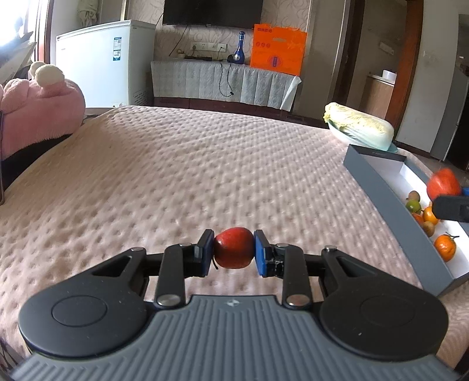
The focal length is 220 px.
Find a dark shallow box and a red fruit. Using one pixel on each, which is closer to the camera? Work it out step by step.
Dark shallow box: pixel (383, 185), depth ≈ 26.1 cm
Red fruit: pixel (233, 246), depth ≈ 13.4 cm
Comparison: 13.4 < 26.1
Closer: red fruit
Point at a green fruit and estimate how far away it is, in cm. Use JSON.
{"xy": [412, 205], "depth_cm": 25.1}
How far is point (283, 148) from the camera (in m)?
0.405
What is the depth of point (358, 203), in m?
0.285
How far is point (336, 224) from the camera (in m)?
0.243
